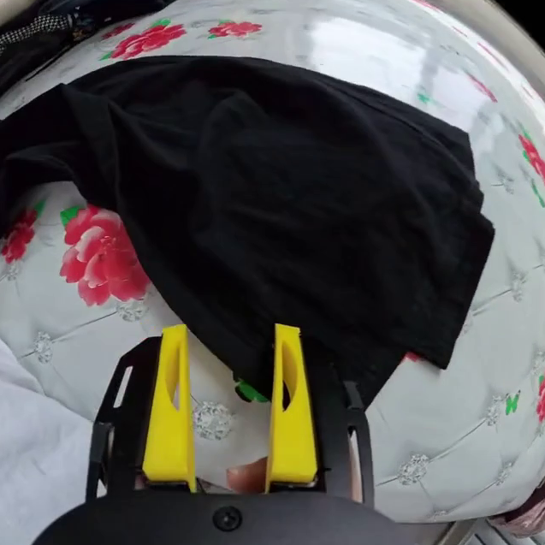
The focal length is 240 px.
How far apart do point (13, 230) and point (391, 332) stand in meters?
0.57

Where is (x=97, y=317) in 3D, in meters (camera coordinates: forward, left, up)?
(0.228, 0.206, -0.045)

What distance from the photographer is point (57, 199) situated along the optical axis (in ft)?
0.88

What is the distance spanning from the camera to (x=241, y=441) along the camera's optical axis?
0.639 ft

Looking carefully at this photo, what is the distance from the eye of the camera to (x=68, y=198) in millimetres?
269

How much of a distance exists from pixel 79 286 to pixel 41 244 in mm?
119

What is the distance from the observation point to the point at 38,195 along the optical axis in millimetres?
268

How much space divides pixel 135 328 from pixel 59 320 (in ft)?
0.40

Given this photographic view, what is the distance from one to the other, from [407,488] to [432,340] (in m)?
0.18

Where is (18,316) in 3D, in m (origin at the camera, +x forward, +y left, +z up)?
(0.216, 0.369, -0.039)

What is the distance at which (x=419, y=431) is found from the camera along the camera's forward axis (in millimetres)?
216

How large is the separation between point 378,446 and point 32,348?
0.46 m

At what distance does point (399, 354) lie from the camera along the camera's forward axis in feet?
0.78

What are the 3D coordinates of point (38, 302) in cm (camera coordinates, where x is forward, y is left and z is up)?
(22.6, 31.9, -2.1)

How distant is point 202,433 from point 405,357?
0.764ft

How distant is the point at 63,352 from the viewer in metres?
0.21

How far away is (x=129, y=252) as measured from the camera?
0.25 meters

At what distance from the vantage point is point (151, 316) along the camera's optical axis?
0.23m
